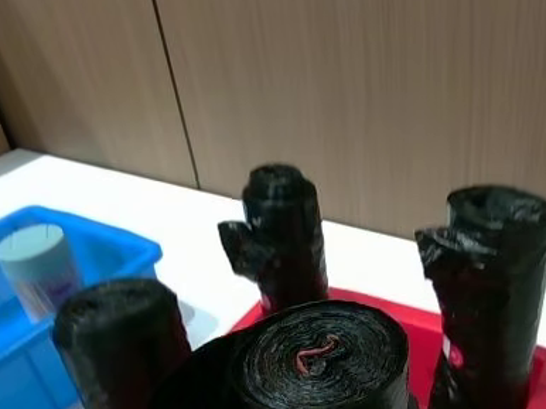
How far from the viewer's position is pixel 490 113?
0.41 metres

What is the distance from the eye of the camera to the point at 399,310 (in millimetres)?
317

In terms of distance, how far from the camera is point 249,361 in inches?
5.15

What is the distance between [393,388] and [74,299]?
0.440 feet

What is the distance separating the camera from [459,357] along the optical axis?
9.83 inches

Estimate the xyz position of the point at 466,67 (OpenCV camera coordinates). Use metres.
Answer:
(0.144, -0.102, 0.411)

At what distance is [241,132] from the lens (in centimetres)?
58.8

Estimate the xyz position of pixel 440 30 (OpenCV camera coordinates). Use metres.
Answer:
(0.124, -0.128, 0.412)

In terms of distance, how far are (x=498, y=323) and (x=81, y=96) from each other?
2.062ft

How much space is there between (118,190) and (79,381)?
20.47 inches

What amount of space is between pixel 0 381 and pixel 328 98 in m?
0.33

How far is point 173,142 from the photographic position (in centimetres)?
65.9

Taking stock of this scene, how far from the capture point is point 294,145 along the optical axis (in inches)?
21.64

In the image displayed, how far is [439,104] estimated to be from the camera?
0.44 metres

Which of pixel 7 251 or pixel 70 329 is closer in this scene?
pixel 70 329

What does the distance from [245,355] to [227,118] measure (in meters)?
0.48

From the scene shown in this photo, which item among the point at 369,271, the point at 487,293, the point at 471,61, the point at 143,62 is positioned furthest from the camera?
the point at 143,62

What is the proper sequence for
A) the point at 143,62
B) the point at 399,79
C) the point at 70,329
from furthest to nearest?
the point at 143,62
the point at 399,79
the point at 70,329

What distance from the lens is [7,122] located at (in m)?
0.87

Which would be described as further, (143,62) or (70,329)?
(143,62)

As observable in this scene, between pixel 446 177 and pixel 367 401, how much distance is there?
37.3cm

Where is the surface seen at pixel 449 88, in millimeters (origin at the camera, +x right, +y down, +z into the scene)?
(136, -90, 427)
